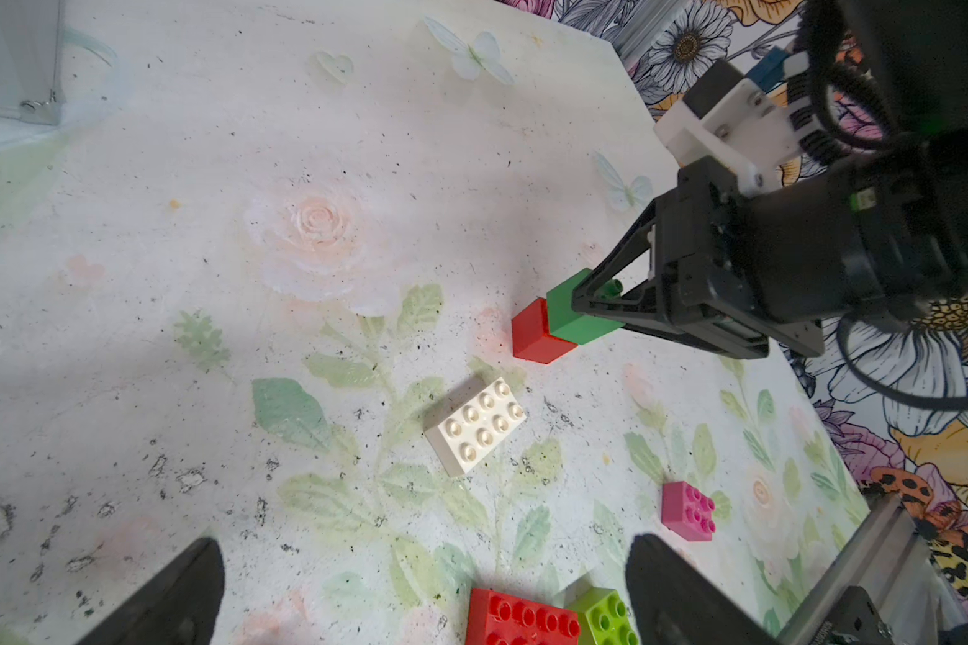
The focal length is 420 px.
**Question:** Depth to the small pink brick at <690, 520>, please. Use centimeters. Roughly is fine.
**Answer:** 32 cm

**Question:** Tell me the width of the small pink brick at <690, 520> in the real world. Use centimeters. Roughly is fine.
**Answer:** 4 cm

